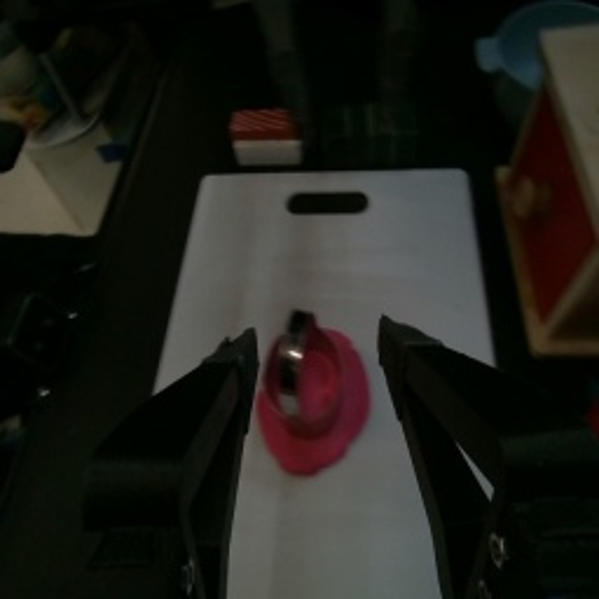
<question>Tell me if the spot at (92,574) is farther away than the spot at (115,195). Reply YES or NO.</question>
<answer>NO</answer>
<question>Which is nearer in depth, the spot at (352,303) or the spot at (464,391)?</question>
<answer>spot at (464,391)</answer>
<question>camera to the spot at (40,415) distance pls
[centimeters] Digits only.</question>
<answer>32.5</answer>
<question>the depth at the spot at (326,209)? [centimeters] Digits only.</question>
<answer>36.3</answer>
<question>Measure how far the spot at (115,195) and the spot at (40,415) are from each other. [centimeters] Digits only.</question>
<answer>20.1</answer>
